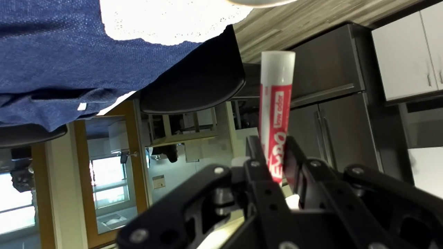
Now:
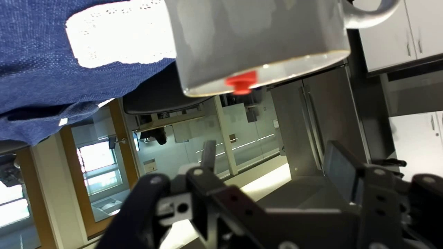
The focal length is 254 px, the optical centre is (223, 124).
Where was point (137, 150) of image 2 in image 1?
[148, 167]
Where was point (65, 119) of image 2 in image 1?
[84, 104]
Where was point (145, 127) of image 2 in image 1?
[157, 142]
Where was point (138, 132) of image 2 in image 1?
[150, 147]
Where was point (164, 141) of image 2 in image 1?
[175, 160]
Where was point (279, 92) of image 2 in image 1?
[293, 116]
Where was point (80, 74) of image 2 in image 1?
[104, 50]
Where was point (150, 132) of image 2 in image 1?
[162, 149]
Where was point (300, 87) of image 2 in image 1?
[315, 111]
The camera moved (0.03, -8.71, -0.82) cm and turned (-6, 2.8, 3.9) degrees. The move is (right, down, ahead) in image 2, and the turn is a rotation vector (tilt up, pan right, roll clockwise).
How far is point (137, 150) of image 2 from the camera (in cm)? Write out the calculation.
Match in image 1: (148, 167)
Lens distortion: small
With the camera's turn undone = (148, 167) rotated by (6, -2.8, -3.9) degrees = (138, 146)
Disparity in y = 146 − 150 = -4 px, too small to triangulate
Estimated depth ≈ 482.7 cm
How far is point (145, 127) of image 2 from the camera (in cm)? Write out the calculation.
Match in image 1: (157, 142)
Lens distortion: small
With the camera's turn undone = (157, 142) rotated by (6, -2.8, -3.9) degrees = (144, 120)
Disparity in y = 120 − 127 = -7 px, too small to triangulate
Estimated depth ≈ 453.5 cm
